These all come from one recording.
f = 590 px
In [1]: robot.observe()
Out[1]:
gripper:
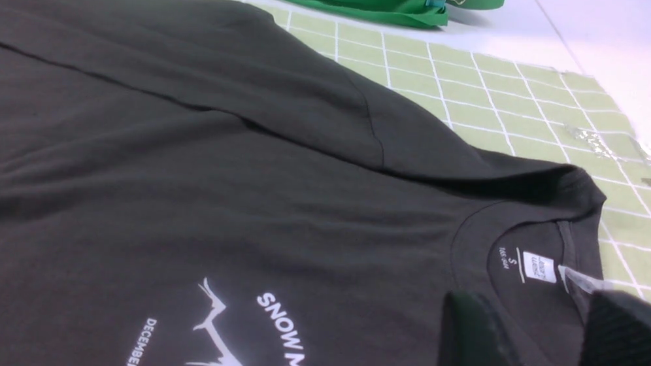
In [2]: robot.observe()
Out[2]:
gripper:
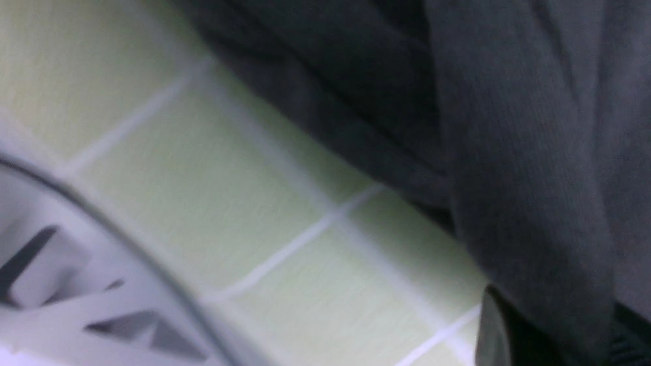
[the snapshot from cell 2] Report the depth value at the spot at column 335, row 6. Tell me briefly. It's roughly 0.121 metres from the lens.
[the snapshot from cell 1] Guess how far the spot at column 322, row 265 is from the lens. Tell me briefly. Maybe 0.325 metres.
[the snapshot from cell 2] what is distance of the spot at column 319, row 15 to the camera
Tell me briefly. Maybe 0.120 metres.
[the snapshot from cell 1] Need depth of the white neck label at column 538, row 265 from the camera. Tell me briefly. Depth: 0.369 metres.
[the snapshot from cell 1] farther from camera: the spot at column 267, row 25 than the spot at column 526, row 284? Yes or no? yes
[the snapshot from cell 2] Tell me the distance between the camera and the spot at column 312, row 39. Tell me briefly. Roughly 0.122 metres from the viewpoint.
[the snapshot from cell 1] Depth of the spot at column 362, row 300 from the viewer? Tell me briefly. Roughly 0.311 metres from the viewpoint.
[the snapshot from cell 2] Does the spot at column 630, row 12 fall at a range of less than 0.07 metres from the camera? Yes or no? no
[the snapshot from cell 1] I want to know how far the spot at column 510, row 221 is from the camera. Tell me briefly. That's 0.399 metres.
